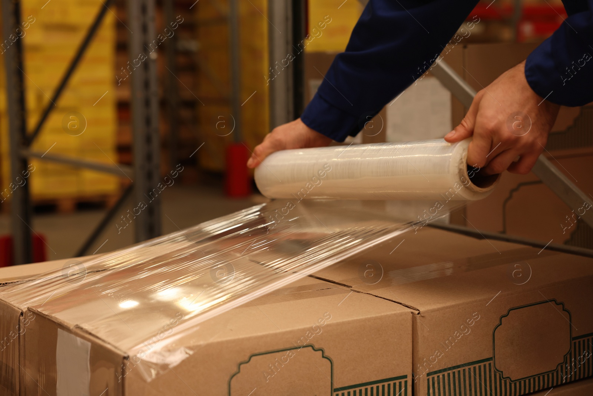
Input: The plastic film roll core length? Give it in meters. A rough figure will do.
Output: 0.4
